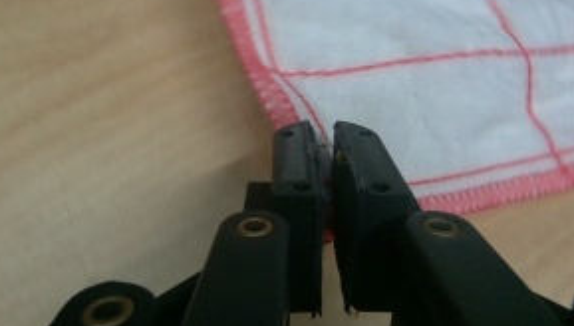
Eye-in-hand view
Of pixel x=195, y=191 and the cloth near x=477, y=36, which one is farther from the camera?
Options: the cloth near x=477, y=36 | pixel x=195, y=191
the cloth near x=477, y=36
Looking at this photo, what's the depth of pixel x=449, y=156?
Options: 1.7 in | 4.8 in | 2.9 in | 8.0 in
4.8 in
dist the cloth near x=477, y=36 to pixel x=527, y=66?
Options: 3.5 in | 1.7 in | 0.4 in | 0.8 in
0.8 in
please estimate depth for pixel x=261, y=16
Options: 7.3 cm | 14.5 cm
14.5 cm
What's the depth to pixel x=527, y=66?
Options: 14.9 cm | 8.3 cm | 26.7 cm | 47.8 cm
14.9 cm
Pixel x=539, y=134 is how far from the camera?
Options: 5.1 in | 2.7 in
5.1 in
